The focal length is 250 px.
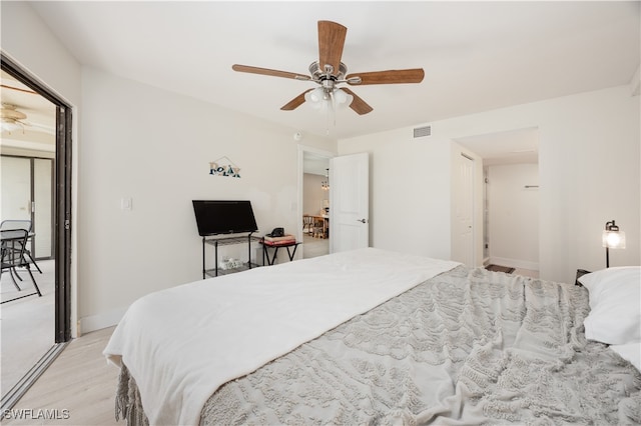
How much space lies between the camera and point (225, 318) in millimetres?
1145

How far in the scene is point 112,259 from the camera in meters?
2.52

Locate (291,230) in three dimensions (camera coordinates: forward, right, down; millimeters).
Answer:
(4133, -463, 284)

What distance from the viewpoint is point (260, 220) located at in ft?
12.3

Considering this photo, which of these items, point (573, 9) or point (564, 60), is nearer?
point (573, 9)

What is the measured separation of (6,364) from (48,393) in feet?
2.01

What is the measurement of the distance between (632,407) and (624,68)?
3046 mm

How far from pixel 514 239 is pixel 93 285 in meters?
6.70

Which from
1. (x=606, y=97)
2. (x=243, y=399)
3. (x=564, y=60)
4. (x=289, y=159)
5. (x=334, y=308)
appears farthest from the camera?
(x=289, y=159)

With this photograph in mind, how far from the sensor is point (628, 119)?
2527 mm

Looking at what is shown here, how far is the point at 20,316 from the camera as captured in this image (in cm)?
259

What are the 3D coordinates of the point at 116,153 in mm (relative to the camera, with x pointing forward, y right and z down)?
(2529, -2022, -591)

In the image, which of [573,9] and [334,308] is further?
[573,9]

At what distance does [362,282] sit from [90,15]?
101 inches

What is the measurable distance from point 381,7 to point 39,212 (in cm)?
615

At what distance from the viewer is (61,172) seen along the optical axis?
2.20 meters

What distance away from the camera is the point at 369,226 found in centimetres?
446

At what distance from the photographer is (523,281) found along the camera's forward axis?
174 centimetres

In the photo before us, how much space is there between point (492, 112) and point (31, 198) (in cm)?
734

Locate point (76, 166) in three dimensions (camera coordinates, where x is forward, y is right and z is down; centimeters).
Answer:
(227, -217, -41)

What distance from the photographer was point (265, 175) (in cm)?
377

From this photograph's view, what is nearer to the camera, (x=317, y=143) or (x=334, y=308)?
(x=334, y=308)

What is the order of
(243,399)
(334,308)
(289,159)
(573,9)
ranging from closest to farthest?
1. (243,399)
2. (334,308)
3. (573,9)
4. (289,159)
